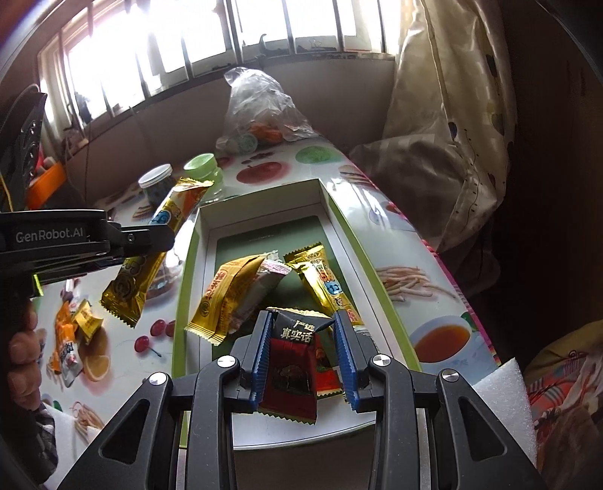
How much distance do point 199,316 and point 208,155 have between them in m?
0.28

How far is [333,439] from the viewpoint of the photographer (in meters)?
0.11

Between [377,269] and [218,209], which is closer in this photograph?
[377,269]

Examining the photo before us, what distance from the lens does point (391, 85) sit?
515mm

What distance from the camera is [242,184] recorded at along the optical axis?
0.36 meters

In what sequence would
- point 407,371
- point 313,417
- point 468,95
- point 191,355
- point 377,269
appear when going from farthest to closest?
1. point 468,95
2. point 377,269
3. point 191,355
4. point 313,417
5. point 407,371

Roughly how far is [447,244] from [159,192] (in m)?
0.61

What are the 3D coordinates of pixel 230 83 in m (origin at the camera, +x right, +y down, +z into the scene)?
(-0.154, -0.378, 0.386)

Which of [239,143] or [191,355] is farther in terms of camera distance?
[239,143]

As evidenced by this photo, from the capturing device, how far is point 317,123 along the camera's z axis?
22.70 inches

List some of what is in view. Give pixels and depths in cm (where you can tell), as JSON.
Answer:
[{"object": "barred window", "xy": [233, 45]}, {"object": "box", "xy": [341, 222], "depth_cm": 21.0}, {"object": "dark red packet", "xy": [292, 362], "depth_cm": 10.1}]

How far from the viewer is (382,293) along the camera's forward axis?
0.15 m

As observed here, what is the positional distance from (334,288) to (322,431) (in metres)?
0.10

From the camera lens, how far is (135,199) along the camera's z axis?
0.43 metres

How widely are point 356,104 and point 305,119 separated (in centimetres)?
23.0

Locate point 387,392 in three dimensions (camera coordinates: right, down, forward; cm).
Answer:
(2.8, 4.3, 6.0)

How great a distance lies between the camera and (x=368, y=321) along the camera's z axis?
165 mm

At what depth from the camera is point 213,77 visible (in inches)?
17.47
